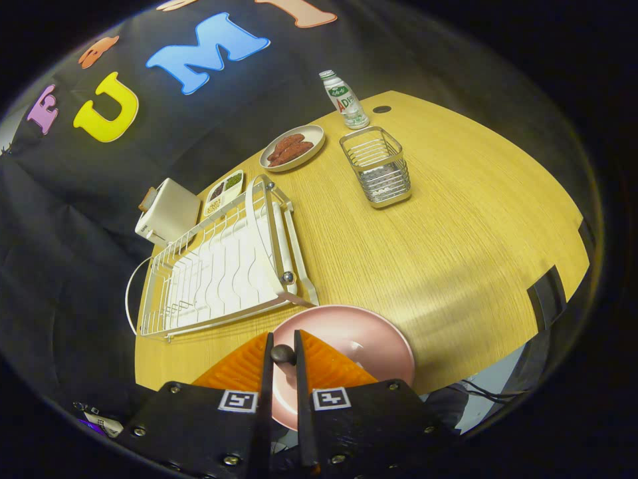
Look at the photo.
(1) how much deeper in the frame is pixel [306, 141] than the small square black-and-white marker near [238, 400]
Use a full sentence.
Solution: Relative to the small square black-and-white marker near [238, 400], pixel [306, 141] is further back by 0.457m.
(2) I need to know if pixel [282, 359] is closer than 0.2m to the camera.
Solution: Yes
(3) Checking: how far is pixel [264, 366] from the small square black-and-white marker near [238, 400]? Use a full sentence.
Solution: The small square black-and-white marker near [238, 400] lies at a distance from pixel [264, 366] of about 0.036m.
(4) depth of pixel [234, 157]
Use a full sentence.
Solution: The distance between the lens and pixel [234, 157] is 0.681m.
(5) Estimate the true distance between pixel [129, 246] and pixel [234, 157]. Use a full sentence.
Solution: Going straight from pixel [129, 246] to pixel [234, 157] covers 0.816m.
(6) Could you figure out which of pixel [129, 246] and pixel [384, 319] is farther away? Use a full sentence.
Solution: Of pixel [129, 246] and pixel [384, 319], the one sitting further away is pixel [129, 246].
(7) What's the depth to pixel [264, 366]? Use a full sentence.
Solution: Relative to the camera, pixel [264, 366] sits at a depth of 0.091m.
